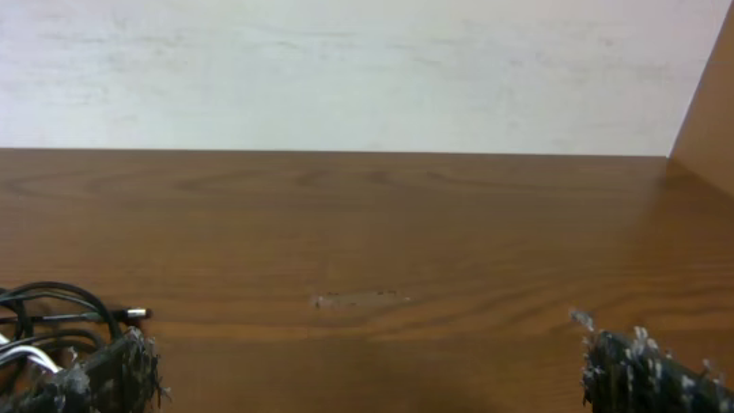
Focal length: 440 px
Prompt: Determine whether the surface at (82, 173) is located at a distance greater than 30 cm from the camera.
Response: Yes.

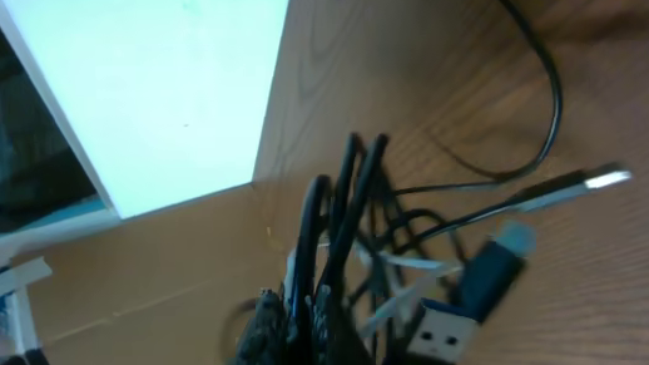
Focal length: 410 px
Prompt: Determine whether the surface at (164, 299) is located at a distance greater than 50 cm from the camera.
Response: Yes.

